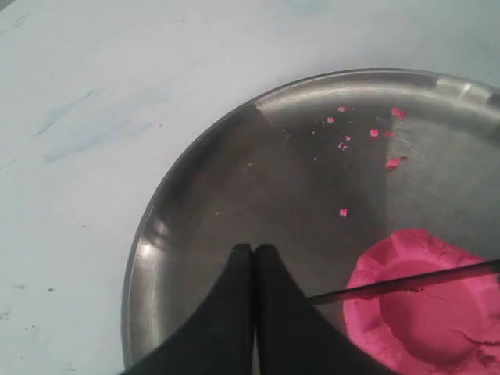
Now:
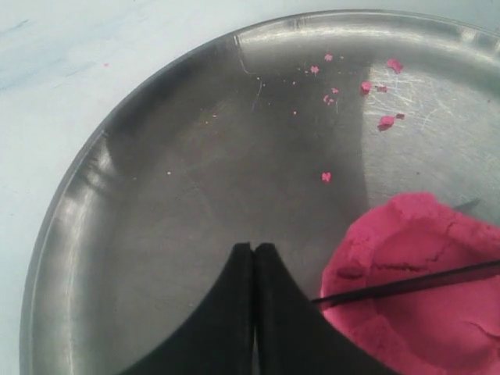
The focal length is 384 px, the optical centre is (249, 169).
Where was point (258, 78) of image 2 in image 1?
[283, 130]
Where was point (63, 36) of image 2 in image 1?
[126, 101]
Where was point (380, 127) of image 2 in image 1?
[387, 169]
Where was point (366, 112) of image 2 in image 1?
[374, 156]
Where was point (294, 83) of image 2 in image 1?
[313, 132]
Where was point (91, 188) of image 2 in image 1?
[160, 229]
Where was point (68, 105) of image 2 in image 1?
[136, 160]
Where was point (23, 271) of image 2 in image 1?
[116, 296]
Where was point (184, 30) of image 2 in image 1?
[222, 89]
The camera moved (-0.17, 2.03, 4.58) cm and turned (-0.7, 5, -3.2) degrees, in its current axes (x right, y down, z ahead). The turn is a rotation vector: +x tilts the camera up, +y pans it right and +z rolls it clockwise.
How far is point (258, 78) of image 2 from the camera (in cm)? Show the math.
In image 1: (283, 130)
Lens distortion: small
Without the rotation = (283, 130) rotated by (0.7, -5, 3.2) degrees = (252, 126)
Disparity in y = 126 − 78 = 48 px
Pixels from centre = 126 − 169 = -43 px
Depth = (focal length × move down − pixels from centre × move ahead) / disparity = (384 × 2.03 − (-43) × 4.58) / 48 = (779.52 − (-196.94)) / 48 = 976.46 / 48 = 20.3 cm
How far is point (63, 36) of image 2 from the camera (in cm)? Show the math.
In image 1: (126, 101)
Lens distortion: small
Without the rotation = (126, 101) rotated by (0.7, -5, 3.2) degrees = (92, 86)
Disparity in y = 86 − 36 = 50 px
Pixels from centre = 86 − 169 = -83 px
Depth = (focal length × move down − pixels from centre × move ahead) / disparity = (384 × 2.03 − (-83) × 4.58) / 50 = (779.52 − (-380.14)) / 50 = 1159.66 / 50 = 23.2 cm
